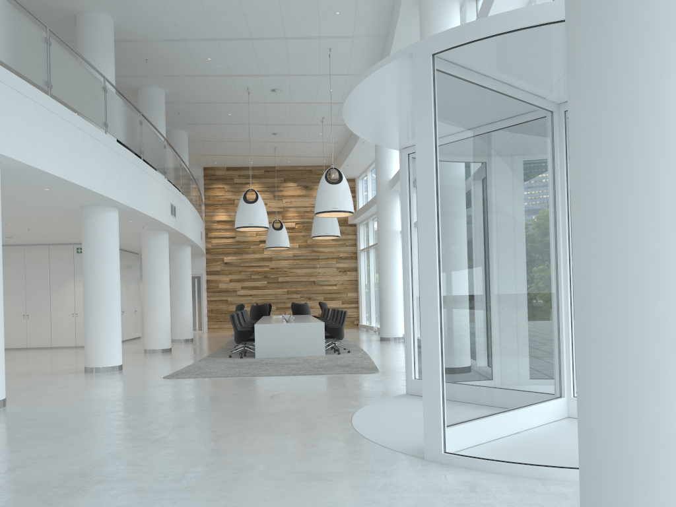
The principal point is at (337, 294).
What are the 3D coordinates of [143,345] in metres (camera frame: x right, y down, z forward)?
(-5.82, 1.54, 17.51)

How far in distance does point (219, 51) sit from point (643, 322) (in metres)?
12.5

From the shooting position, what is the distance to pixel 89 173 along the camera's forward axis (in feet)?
30.7

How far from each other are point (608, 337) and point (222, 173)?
22822mm

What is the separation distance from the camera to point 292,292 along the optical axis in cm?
2382

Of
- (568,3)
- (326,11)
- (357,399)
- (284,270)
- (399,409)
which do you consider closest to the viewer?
(568,3)

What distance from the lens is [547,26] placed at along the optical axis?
3.93 m

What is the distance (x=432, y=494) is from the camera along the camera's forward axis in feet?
12.1

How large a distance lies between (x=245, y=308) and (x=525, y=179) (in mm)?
20398

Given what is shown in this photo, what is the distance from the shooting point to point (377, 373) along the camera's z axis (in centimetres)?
954

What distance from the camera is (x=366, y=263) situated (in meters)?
23.4

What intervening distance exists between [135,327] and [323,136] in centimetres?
940

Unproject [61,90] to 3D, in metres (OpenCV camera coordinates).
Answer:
(-4.07, -2.99, 8.61)

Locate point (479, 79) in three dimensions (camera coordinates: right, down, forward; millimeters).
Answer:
(1003, -1519, 4145)

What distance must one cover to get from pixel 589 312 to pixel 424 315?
2211 millimetres

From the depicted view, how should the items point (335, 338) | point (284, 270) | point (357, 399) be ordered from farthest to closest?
point (284, 270) → point (335, 338) → point (357, 399)

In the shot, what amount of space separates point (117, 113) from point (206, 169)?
42.8 ft

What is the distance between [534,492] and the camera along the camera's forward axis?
12.0ft

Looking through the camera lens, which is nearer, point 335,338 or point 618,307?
point 618,307

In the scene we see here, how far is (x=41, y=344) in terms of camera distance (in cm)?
1722

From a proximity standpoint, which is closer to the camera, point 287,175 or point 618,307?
point 618,307

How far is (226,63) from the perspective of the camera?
1342 centimetres

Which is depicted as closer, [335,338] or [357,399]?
[357,399]
